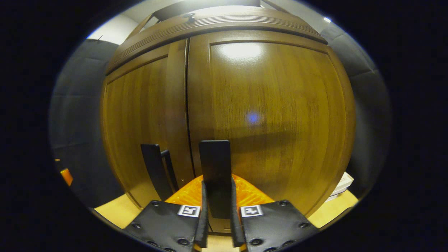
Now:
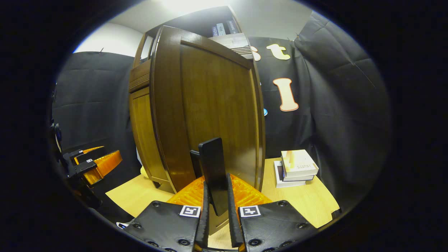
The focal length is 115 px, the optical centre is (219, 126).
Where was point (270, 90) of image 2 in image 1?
hidden
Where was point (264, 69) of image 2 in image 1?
hidden
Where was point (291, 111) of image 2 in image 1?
hidden
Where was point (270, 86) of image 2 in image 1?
hidden
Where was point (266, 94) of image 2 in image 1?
hidden
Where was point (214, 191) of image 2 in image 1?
on the gripper
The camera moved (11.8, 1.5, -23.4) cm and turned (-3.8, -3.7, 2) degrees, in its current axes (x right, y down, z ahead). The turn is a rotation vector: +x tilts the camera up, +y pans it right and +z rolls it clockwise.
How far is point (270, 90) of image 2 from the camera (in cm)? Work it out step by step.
Same point in image 1: hidden, so can't triangulate
Estimated depth ≈ 85.7 cm
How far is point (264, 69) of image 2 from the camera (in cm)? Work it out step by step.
Same point in image 1: hidden, so can't triangulate
Estimated depth ≈ 85.8 cm
